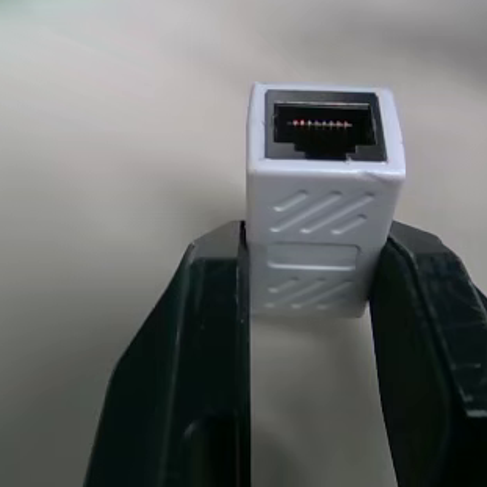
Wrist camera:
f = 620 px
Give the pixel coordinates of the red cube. This photo doesn't show any red cube.
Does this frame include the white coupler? Yes.
